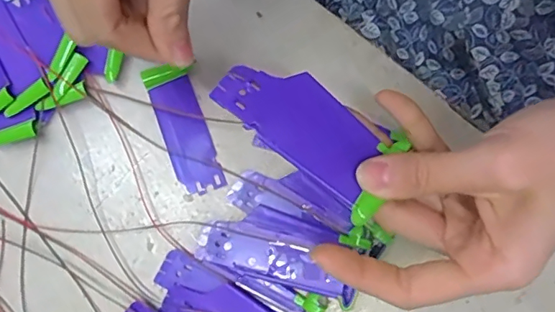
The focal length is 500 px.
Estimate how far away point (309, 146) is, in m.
0.220
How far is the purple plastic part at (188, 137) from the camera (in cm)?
29.2
